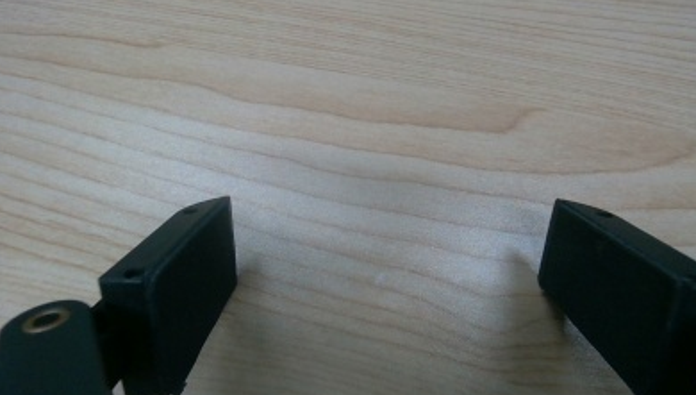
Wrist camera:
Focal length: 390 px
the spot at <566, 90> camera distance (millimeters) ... 145
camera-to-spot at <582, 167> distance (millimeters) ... 131
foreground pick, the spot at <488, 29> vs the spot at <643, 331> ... spot at <643, 331>
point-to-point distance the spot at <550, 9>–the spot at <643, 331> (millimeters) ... 145
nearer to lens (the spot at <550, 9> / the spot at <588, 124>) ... spot at <588, 124>
